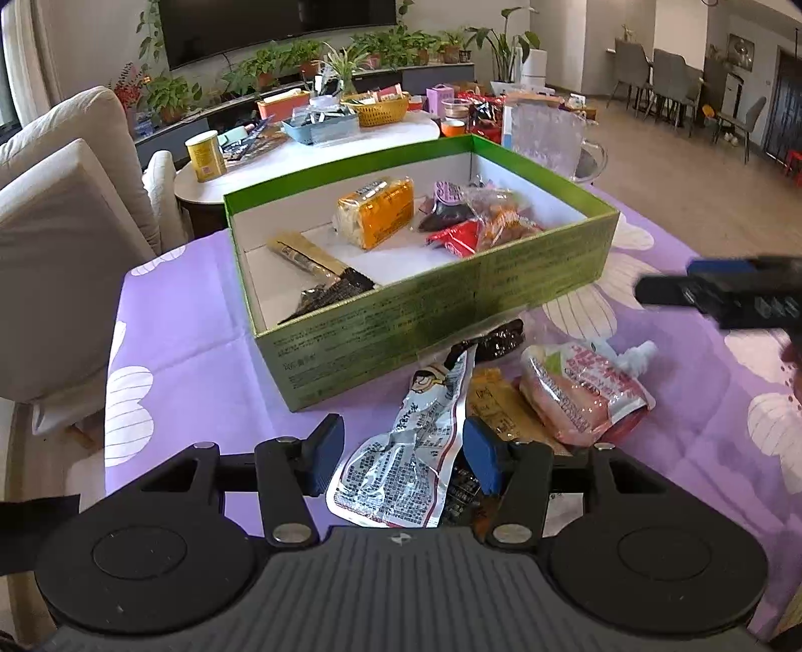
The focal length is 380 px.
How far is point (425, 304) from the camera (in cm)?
21.3
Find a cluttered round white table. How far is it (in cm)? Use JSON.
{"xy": [351, 146], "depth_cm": 83.8}
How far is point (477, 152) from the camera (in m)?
0.38
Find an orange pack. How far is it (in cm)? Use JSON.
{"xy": [381, 213], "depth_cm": 31.9}
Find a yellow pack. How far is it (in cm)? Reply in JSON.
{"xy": [496, 406], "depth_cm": 20.0}
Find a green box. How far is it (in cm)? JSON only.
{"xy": [451, 301], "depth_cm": 22.2}
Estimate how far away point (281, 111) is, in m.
1.00
